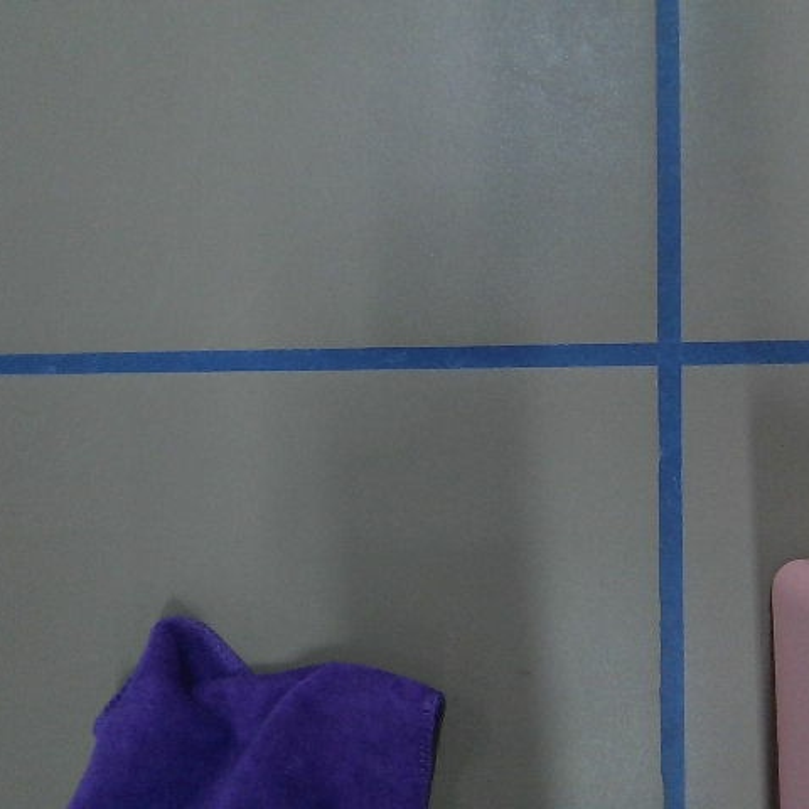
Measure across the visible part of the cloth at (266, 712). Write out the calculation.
Actual size ~ 14.3 cm
Opposite edges: (103, 712), (442, 712)
Apparent size = 442 - 103 = 339 px
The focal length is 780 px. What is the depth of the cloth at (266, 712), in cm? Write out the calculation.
Distance = focal length * actual size / apparent size = 780 * 14.3 / 339 = 32.9 cm
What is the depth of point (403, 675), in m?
0.350
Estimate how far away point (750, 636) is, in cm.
32.8
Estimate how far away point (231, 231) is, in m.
0.361
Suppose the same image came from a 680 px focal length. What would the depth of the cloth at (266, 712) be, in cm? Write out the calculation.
Distance = focal length * actual size / apparent size = 680 * 14.3 / 339 = 28.7 cm
